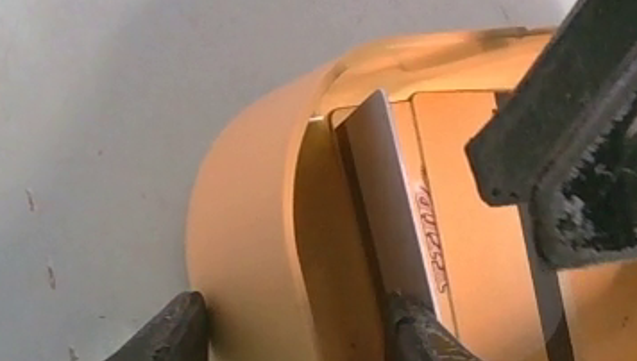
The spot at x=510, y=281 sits 0.215 meters from the camera.
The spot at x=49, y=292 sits 0.142 meters from the camera.
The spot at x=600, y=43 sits 0.154 meters from the camera.
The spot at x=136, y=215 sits 0.157 meters from the camera.
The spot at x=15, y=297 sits 0.138 meters from the camera.
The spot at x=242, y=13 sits 0.185 meters from the camera.
